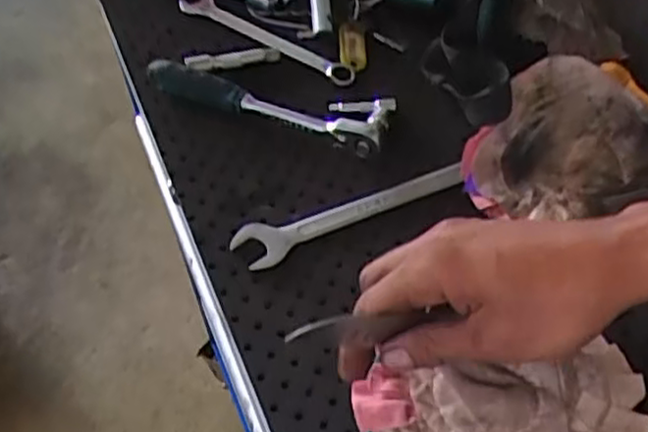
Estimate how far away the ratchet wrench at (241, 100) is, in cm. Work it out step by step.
Edges: (147, 74), (382, 132)
Actual size across the view ≈ 18.6 cm
Apparent size = √((382 − 147)² + (132 − 74)²) = 242 px
Focal length ≈ 740 px
Distance = focal length × actual size / apparent size = 740 × 18.6 / 242 = 56.9 cm
